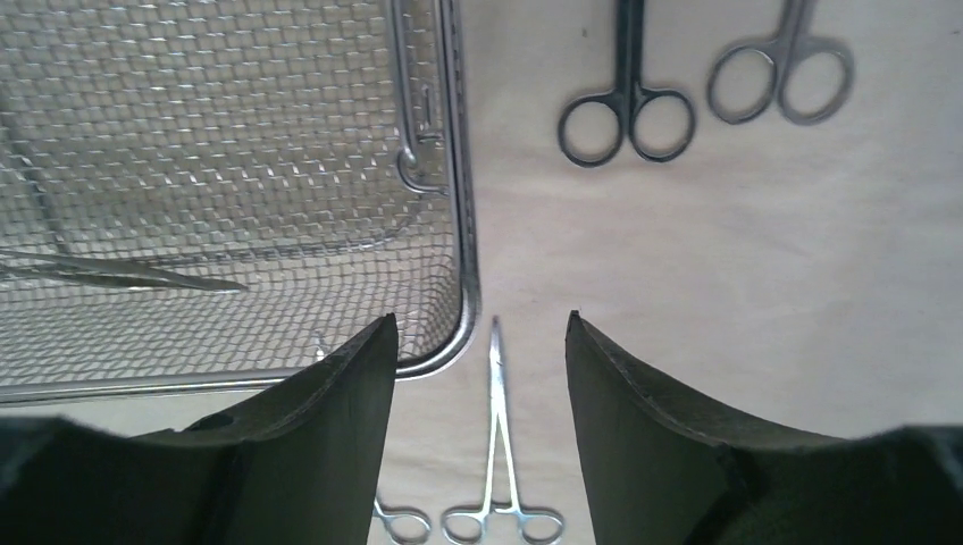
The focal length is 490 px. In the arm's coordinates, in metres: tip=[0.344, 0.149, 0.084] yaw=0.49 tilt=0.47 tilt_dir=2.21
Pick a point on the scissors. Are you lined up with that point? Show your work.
Scissors: pixel (794, 44)
Going straight down, the gripper lands at: (494, 245)
Error right in the picture ~ 0.108 m
Error up in the picture ~ 0.079 m
Picture right, in the arm's axes = (cos(yaw), sin(yaw)) = (cos(0.49), sin(0.49)) = (0.882, 0.471)
Picture up, in the arm's axes = (-sin(yaw), cos(yaw)) = (-0.471, 0.882)
Move = error right * picture right + error up * picture up = 0.108 * (0.882, 0.471) + 0.079 * (-0.471, 0.882) = (0.058, 0.121) m
New position = tip + move = (0.344, 0.149) + (0.058, 0.121) = (0.402, 0.270) m
Distance to move = sqrt(0.058**2 + 0.121**2) = 0.134 m
Lined up (within 0.02 m)? 0.134 >= 0.02, so no
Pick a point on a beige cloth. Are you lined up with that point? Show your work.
Beige cloth: pixel (756, 258)
Going straight down, the gripper lands at: (494, 245)
Error right in the picture ~ 0.113 m
Error up in the picture ~ -0.005 m
Picture right, in the arm's axes = (cos(yaw), sin(yaw)) = (cos(0.49), sin(0.49)) = (0.882, 0.471)
Picture up, in the arm's axes = (-sin(yaw), cos(yaw)) = (-0.471, 0.882)
Move = error right * picture right + error up * picture up = 0.113 * (0.882, 0.471) + (-0.005) * (-0.471, 0.882) = (0.102, 0.049) m
New position = tip + move = (0.344, 0.149) + (0.102, 0.049) = (0.446, 0.198) m
Distance to move = sqrt(0.102**2 + 0.049**2) = 0.113 m
Lined up (within 0.02 m)? 0.113 >= 0.02, so no
